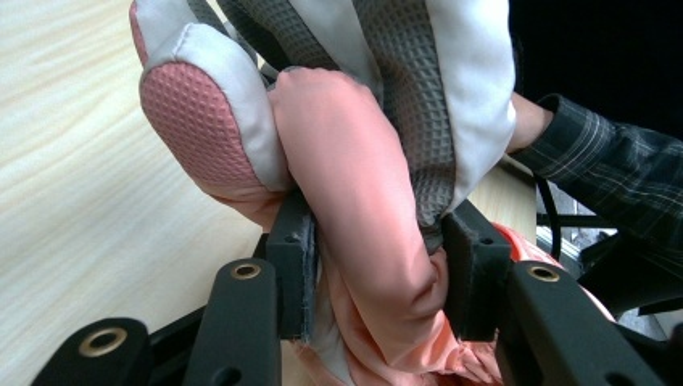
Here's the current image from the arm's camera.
depth at the surface at (100, 187): 210 millimetres
the surface at (612, 129) depth from viewpoint: 331 millimetres
measured distance the surface at (455, 118) to the surface at (100, 187): 218 millimetres
